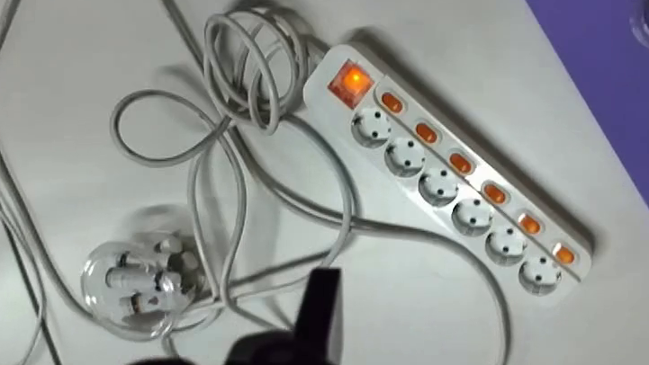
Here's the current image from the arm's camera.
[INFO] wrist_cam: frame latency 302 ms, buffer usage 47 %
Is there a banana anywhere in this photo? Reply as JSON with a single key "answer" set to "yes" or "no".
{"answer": "no"}
Point column 156, row 264 and point column 445, row 181: which one is nearer to the camera? Answer in a sentence.
Point column 445, row 181 is closer.
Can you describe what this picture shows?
A white power strip with orange switches lies on a pale surface beside tangled grey cables and a clear round container holding small items, with a dark gripper at the bottom edge.
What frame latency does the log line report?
The log line reports a frame latency of 302 ms.
Is point column 403, row 104 in front of point column 174, row 176, as seen from the camera?
Yes
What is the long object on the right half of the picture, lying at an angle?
A white power strip
Which is closer to the camera if you compare the white power strip at column 441, row 164 and point column 338, row 231? Tell me briefly.
Going with the white power strip at column 441, row 164.
How far does the camera sit from the large lit red main switch at column 350, row 84? Answer in a sentence.
It's roughly 616 millimetres from the lens.
